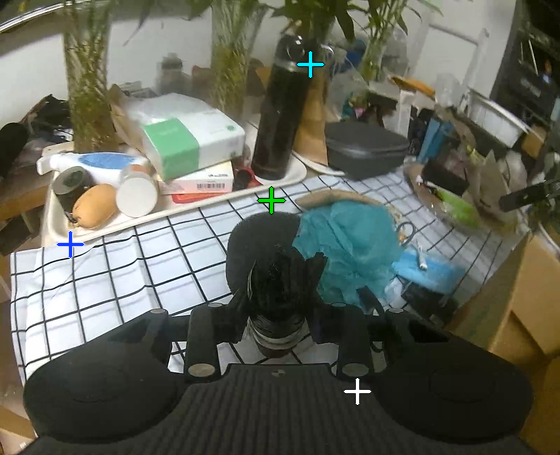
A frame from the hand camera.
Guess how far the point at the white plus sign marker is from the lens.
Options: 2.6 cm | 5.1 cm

5.1 cm

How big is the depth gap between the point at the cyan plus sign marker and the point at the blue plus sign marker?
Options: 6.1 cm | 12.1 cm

6.1 cm

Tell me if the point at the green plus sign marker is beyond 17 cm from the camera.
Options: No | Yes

Yes

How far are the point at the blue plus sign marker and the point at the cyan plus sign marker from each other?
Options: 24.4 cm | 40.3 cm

40.3 cm

